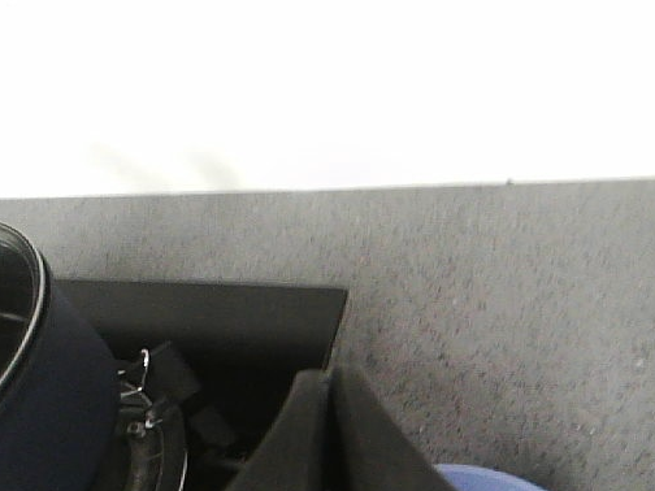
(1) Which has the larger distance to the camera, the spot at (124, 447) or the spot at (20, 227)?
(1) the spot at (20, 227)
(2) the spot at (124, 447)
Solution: (1)
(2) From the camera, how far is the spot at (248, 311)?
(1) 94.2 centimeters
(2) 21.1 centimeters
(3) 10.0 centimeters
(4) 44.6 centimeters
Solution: (4)
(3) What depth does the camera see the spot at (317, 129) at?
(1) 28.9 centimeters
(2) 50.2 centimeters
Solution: (2)
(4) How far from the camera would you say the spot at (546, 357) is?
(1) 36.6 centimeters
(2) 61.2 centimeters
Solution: (1)
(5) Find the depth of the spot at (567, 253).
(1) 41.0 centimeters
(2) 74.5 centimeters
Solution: (1)
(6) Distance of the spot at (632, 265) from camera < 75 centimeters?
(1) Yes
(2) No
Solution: (1)
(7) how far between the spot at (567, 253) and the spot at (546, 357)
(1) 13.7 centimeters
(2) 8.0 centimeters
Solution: (2)
